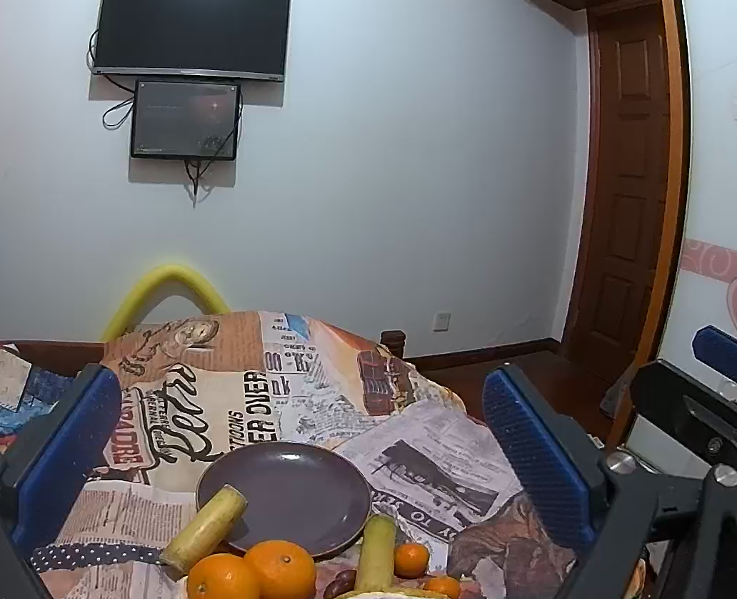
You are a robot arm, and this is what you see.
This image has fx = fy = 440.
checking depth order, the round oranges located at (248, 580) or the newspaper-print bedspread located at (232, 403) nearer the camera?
round oranges
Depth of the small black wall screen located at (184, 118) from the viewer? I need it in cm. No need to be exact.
136
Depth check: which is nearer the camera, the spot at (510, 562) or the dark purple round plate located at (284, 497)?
spot at (510, 562)
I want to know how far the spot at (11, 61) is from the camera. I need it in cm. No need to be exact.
107
